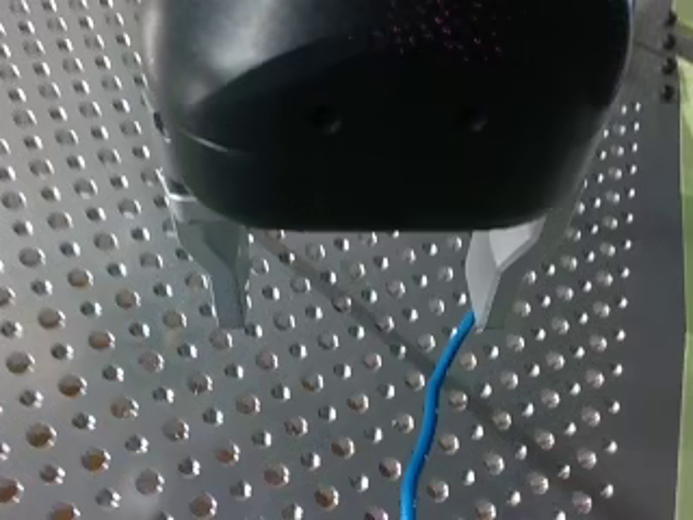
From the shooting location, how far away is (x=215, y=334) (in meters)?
0.260

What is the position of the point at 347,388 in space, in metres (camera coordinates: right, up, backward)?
(0.000, -0.052, -0.264)

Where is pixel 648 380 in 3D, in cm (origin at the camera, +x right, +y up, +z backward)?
(14.1, -5.6, -31.5)

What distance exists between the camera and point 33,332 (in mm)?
236

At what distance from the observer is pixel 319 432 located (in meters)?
0.250

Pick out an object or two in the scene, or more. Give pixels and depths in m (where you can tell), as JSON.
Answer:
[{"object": "blue cable", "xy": [425, 434]}, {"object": "perforated plate", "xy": [9, 358], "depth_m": 0.229}]

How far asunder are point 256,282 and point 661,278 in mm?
218

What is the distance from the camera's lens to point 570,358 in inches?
12.12

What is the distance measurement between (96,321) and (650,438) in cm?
24.2

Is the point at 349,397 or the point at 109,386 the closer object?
the point at 109,386

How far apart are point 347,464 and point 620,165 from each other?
253 millimetres

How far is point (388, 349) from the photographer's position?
28.0cm

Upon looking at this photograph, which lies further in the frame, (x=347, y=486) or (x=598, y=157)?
(x=598, y=157)

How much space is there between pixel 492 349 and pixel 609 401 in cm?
5.8

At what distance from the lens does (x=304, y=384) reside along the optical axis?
260 mm

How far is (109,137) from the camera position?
0.293 metres

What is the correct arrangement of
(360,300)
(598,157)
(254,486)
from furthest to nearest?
1. (598,157)
2. (360,300)
3. (254,486)

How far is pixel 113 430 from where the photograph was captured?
0.227 meters
